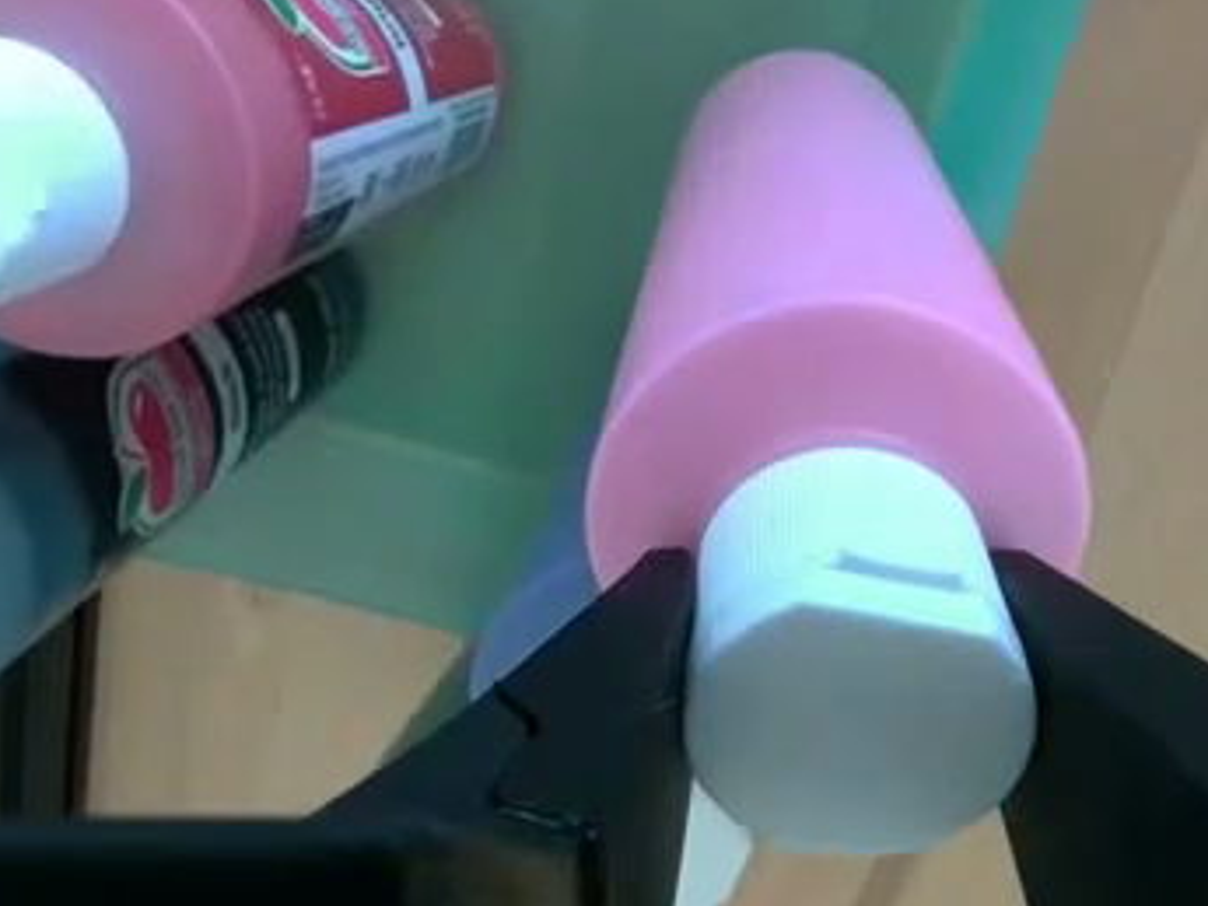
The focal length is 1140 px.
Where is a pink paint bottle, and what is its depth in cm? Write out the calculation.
Pixel: (838, 439)
Edge pixels: (598, 575), (1034, 357)
Size in the image = √((1034 - 598)² + (575 - 357)²) = 487 px
True size ≈ 4.7 cm
Depth = focal length × true size / size in the image = 1140 × 4.7 / 487 = 11.0 cm
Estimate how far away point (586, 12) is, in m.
0.25
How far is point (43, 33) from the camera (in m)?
0.12
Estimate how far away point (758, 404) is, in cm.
10.5
